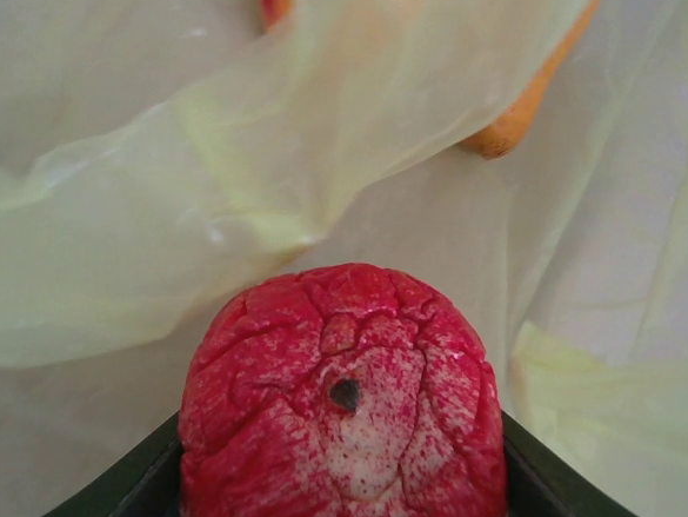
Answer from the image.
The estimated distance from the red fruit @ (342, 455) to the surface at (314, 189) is 4.3 inches.
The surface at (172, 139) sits 5.6 inches from the camera.
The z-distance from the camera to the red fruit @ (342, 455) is 2.7 inches.
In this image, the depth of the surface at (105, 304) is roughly 4.9 inches.
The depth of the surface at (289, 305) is 3.2 inches.
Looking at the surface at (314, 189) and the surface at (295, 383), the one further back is the surface at (314, 189).
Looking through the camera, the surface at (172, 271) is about 5.3 inches away.
